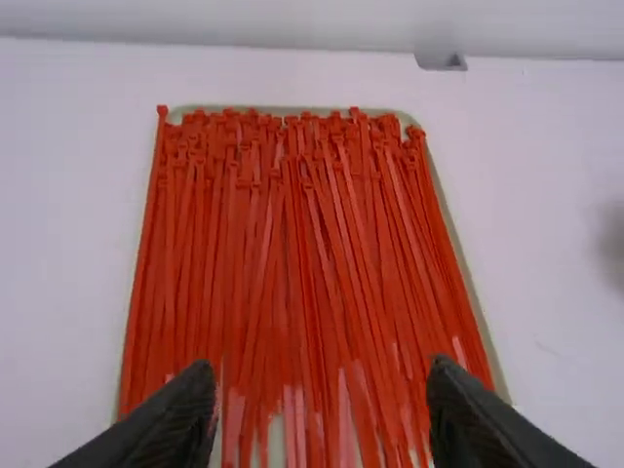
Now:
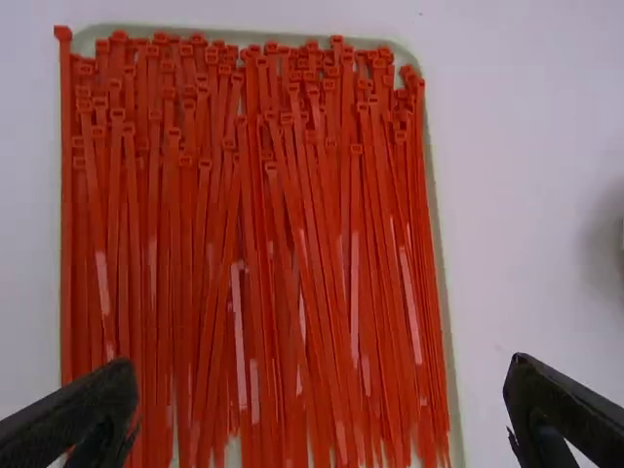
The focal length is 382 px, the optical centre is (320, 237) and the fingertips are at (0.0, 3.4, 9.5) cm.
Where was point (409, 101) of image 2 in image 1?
[414, 145]
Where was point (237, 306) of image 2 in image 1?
[282, 296]
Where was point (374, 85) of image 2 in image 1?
[385, 135]
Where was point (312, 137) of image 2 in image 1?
[340, 166]
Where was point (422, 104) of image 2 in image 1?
[426, 148]
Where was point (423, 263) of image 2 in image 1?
[446, 262]
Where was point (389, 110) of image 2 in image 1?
[399, 150]
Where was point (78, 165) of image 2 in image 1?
[161, 184]
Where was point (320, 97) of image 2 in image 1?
[344, 142]
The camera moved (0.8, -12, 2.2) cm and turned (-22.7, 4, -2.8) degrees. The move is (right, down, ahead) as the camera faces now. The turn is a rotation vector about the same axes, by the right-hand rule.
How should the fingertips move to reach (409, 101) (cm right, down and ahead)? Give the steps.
In image 1: (414, 145)
Lens distortion: small
With the camera's turn undone = (414, 145) rotated by (22.7, -4, 2.8) degrees = (411, -34)
Parallax in y = -34 - 101 = -135 px
Pixels from centre = -34 - 237 = -271 px
Depth = (focal length * move down - pixels from centre * move ahead) / parallax = (382 * (-12) - (-271) * 2.2) / (-135) = (-4584 - (-596.2)) / (-135) = -3987.8 / (-135) = 29.5 cm
Right of the camera = (x - centre x) * depth / focal length = (409 - 320) * 29.5 / 382 = 6.9 cm
Down from the camera = (y - centre y) * depth / focal length = (101 - 237) * 29.5 / 382 = -10.5 cm
From the fingertips = (right, down, depth) - fingertips = (6.9, -10.5, 29.5) - (0.0, 3.4, 9.5) = (6.9, -13.9, 20.0) cm
Between the fingers? no
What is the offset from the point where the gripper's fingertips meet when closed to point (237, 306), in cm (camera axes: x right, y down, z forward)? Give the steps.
In image 1: (282, 296)
Lens distortion: small
With the camera's turn undone = (282, 296) rotated by (22.7, -4, 2.8) degrees = (254, 139)
Parallax in y = 139 - 306 = -167 px
Pixels from centre = 139 - 237 = -98 px
Depth = (focal length * move down - pixels from centre * move ahead) / parallax = (382 * (-12) - (-98) * 2.2) / (-167) = (-4584 - (-215.6)) / (-167) = -4368.4 / (-167) = 26.2 cm
Right of the camera = (x - centre x) * depth / focal length = (237 - 320) * 26.2 / 382 = -5.7 cm
Down from the camera = (y - centre y) * depth / focal length = (306 - 237) * 26.2 / 382 = 4.7 cm
From the fingertips = (right, down, depth) - fingertips = (-5.7, 4.7, 26.2) - (0.0, 3.4, 9.5) = (-5.7, 1.3, 16.7) cm
Between the fingers? no
